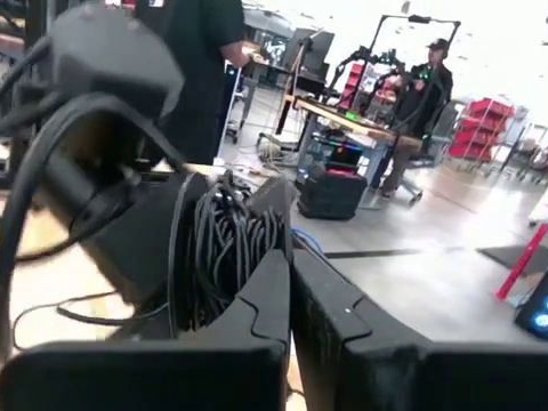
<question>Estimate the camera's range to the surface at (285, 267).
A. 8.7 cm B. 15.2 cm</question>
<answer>A.</answer>
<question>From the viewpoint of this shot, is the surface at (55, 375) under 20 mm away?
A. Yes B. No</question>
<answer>B.</answer>
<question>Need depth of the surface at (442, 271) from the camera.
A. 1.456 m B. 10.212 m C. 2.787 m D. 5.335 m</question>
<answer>C.</answer>
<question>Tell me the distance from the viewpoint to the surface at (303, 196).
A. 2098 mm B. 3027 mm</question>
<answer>B.</answer>
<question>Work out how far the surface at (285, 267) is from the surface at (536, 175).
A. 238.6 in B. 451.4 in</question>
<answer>A.</answer>
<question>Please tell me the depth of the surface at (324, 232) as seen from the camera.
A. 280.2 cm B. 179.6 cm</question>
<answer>A.</answer>
